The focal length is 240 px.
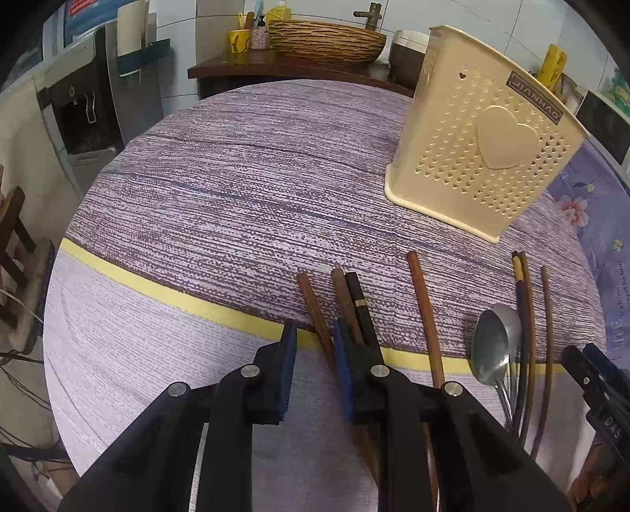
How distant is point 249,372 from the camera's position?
7.3 centimetres

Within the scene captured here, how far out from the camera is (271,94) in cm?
30.8

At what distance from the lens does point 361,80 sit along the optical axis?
0.50m

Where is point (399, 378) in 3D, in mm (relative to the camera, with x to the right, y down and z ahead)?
(28, 38, 72)

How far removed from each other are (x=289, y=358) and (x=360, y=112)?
13.61 inches

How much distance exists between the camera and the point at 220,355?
11.5 cm

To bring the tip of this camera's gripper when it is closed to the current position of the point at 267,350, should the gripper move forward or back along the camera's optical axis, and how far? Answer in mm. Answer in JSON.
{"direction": "back", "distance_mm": 42}

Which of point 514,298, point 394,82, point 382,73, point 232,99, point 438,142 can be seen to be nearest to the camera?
point 438,142

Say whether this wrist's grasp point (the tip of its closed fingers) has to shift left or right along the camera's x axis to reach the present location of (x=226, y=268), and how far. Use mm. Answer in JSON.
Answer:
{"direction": "left", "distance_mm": 55}

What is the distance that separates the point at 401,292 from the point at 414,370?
0.05 m

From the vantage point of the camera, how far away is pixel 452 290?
15.7 centimetres

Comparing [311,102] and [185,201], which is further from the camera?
[311,102]

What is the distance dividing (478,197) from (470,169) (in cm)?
3.0

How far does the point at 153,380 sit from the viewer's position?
0.10 meters

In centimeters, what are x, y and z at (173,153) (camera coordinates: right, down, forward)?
(-14.9, -11.7, 20.2)

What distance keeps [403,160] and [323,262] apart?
104 millimetres

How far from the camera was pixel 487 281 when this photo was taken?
167 mm

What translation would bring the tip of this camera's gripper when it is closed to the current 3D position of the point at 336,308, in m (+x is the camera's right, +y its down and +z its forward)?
(0.013, -0.009, 0.009)

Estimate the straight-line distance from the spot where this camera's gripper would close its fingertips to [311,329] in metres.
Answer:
0.002

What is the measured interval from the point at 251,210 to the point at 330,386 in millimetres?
130

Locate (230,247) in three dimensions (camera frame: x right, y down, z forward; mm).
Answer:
(-56, -11, 152)

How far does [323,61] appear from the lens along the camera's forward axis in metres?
0.51

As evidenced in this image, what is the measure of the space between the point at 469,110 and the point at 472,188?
0.07 metres

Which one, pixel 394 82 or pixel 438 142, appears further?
pixel 394 82

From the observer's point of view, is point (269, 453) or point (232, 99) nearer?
point (269, 453)

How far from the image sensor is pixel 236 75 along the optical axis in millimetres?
523

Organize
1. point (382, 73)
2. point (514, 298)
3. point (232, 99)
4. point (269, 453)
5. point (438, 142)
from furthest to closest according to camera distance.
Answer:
1. point (382, 73)
2. point (232, 99)
3. point (514, 298)
4. point (438, 142)
5. point (269, 453)
